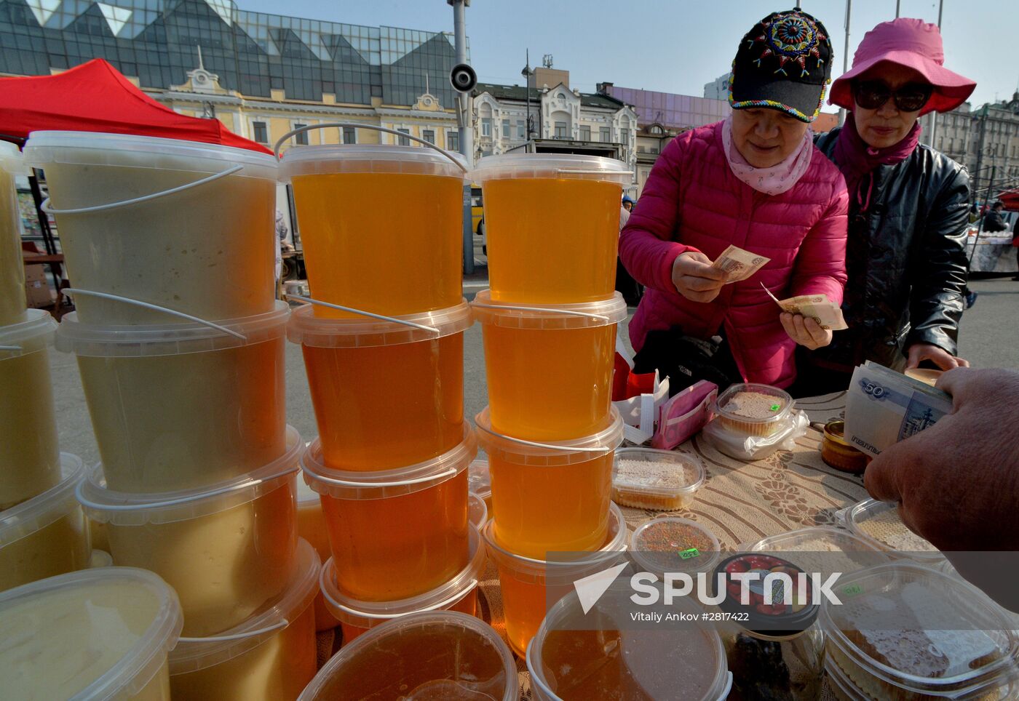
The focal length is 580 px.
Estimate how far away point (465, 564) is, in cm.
70.6
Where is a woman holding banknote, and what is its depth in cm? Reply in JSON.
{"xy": [748, 214], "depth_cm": 112.7}
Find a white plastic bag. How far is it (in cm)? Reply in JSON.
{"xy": [756, 441], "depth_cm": 100.7}
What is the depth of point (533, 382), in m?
0.678
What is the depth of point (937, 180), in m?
1.240
